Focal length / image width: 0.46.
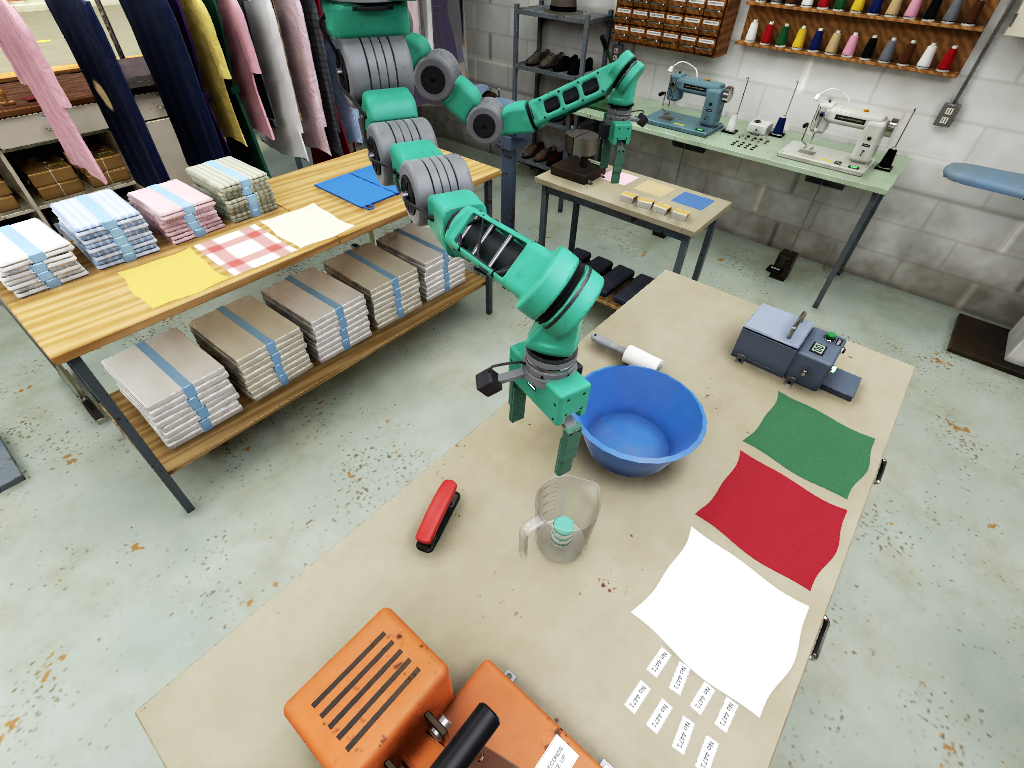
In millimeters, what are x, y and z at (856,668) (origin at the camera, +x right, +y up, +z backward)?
(1142, -943, -1645)

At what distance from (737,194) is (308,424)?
11.041ft

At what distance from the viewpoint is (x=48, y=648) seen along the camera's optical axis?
63.98 inches

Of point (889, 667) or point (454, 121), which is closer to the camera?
point (889, 667)

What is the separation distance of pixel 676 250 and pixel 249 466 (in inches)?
121.84

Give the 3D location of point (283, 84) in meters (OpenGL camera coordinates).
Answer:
(-1.062, 1.393, -2.308)

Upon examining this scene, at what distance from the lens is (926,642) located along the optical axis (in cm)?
171.0

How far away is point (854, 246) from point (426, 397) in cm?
299.1

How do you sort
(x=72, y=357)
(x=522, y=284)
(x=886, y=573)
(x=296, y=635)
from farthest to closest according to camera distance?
1. (x=886, y=573)
2. (x=72, y=357)
3. (x=296, y=635)
4. (x=522, y=284)

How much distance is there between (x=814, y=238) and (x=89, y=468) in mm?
4417

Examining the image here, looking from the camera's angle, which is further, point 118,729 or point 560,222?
point 560,222

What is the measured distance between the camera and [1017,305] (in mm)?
2991

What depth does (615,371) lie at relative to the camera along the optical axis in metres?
1.220

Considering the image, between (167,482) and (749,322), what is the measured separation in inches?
81.81

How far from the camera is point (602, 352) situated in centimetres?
144.8

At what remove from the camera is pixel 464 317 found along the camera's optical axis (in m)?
2.992

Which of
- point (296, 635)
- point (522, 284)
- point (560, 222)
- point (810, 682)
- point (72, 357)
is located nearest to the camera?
point (522, 284)

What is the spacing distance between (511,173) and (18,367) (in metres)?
2.829

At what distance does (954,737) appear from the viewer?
151.2 centimetres

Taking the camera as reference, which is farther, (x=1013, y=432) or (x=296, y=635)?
(x=1013, y=432)

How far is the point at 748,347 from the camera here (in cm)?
140.3

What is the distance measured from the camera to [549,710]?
797mm

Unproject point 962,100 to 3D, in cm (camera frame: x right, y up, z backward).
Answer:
(244.6, 153.9, -269.5)
